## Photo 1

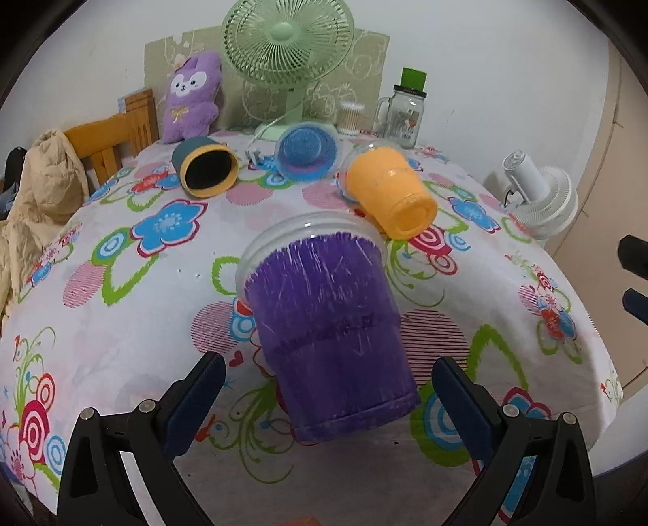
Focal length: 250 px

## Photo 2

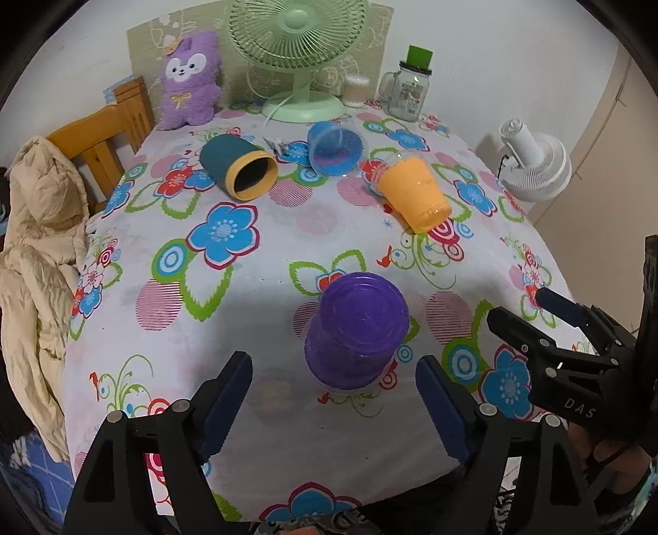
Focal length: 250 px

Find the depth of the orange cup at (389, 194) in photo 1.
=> 0.190 m
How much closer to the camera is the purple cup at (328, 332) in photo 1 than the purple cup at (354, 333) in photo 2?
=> 0.051 m
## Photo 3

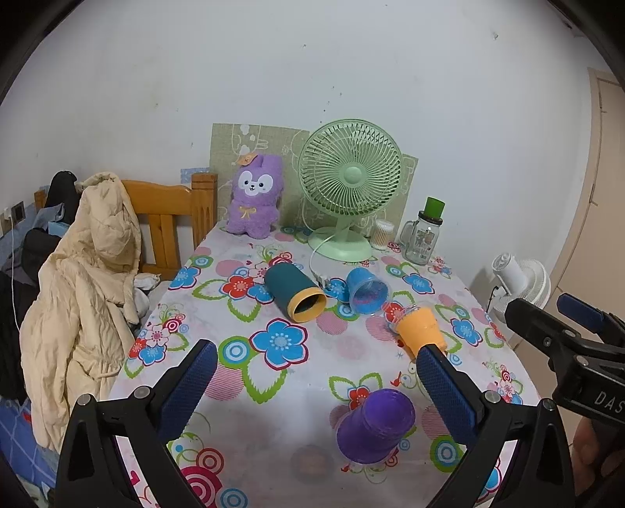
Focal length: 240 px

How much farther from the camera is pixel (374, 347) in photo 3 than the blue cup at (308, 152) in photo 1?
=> 0.060 m
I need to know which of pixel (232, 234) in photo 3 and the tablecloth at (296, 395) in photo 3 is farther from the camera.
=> pixel (232, 234) in photo 3
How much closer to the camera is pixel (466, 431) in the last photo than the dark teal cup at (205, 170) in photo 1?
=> 0.206 m
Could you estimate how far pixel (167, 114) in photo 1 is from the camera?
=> 0.360 m
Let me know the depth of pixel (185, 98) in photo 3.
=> 0.465 m
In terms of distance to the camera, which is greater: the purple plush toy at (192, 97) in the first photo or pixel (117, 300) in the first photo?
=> the purple plush toy at (192, 97) in the first photo
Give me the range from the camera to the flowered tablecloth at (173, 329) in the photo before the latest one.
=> 0.196 m
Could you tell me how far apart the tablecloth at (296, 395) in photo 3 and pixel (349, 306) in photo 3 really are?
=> 0.204 m
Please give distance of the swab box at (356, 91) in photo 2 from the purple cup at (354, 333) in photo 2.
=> 0.550 m
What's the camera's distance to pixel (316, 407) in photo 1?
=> 0.076 m
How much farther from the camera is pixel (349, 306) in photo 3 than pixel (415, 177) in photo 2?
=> 0.187 m
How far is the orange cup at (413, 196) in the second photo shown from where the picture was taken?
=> 0.246 m
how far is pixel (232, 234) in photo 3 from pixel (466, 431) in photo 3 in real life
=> 0.630 m
